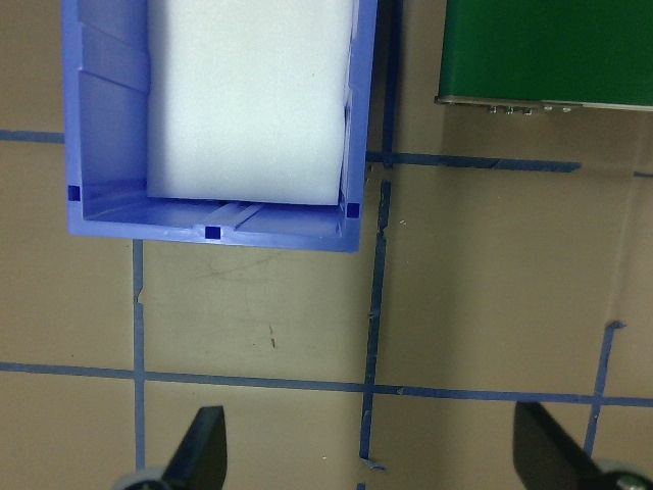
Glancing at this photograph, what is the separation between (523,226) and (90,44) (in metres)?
0.392

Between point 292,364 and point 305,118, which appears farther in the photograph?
point 292,364

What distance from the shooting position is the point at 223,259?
1.536 feet

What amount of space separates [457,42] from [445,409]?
354 mm

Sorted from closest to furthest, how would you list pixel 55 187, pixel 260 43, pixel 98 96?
pixel 98 96, pixel 260 43, pixel 55 187

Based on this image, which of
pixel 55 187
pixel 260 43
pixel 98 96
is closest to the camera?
pixel 98 96

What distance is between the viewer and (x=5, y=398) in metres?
0.503

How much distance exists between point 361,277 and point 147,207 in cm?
20.8

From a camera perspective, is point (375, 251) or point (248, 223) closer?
point (248, 223)

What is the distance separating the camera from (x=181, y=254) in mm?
468

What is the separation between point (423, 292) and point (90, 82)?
1.104 ft

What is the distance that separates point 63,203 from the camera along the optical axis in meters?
0.461

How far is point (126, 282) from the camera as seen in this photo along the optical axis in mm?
475

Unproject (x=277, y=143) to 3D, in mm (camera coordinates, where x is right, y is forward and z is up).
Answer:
(-47, 415, 90)

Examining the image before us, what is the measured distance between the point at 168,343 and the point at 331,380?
0.172 m

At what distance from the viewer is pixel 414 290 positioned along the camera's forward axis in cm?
47.0

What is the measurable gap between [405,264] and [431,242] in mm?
33

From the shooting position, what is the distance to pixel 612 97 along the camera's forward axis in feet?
1.194

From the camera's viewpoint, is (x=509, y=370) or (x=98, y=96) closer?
(x=98, y=96)

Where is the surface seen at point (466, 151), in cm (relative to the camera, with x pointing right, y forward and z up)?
(12.8, 44.3, 8.8)

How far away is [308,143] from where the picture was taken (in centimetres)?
41.5

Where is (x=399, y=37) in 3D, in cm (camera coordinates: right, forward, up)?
(6.2, 42.5, 18.7)

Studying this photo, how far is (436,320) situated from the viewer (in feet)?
1.560
